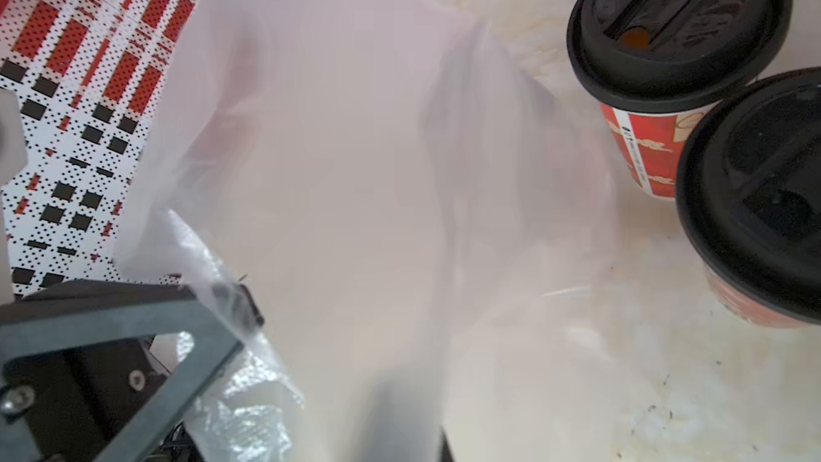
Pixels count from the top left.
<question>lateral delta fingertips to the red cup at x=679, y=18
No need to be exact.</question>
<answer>right 12 cm</answer>
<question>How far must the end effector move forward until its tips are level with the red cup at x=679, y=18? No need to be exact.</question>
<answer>about 13 cm</answer>
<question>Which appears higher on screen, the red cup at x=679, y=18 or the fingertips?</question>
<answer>the red cup at x=679, y=18</answer>
